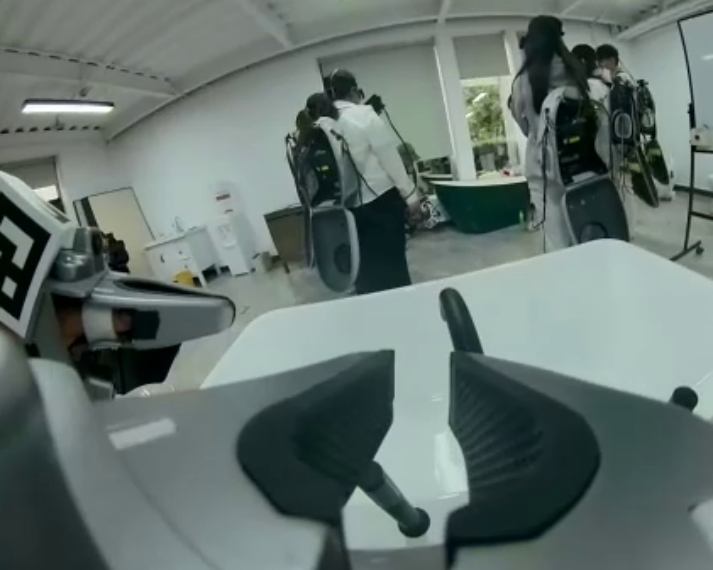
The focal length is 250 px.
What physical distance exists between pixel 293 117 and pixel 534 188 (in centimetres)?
300.0

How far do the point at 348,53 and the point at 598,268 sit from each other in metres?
3.499

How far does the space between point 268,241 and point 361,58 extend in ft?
8.974

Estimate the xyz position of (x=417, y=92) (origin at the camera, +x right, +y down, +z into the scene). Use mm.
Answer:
(654, -2394, 2562)

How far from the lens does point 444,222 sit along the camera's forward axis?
122.01 inches

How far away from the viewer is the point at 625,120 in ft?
2.232

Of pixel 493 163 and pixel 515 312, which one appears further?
pixel 493 163

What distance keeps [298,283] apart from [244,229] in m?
1.375

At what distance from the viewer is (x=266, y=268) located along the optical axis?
3.542m

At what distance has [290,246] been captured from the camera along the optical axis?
308.7 centimetres

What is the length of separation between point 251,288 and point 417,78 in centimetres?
329.6

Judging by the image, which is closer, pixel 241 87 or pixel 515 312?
pixel 515 312

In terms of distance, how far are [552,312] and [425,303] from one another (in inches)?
18.86

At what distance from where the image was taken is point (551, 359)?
0.804 m

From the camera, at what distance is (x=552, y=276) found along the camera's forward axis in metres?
0.740

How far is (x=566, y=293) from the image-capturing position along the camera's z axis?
2.422 feet

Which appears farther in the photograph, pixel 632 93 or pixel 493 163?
pixel 493 163

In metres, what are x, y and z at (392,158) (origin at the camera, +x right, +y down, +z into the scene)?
(0.152, -0.605, 1.123)

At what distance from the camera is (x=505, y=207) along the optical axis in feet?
7.703

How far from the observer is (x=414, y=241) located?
2986 millimetres

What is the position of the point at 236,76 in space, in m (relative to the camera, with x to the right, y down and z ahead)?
(-1.763, -2.584, 2.691)
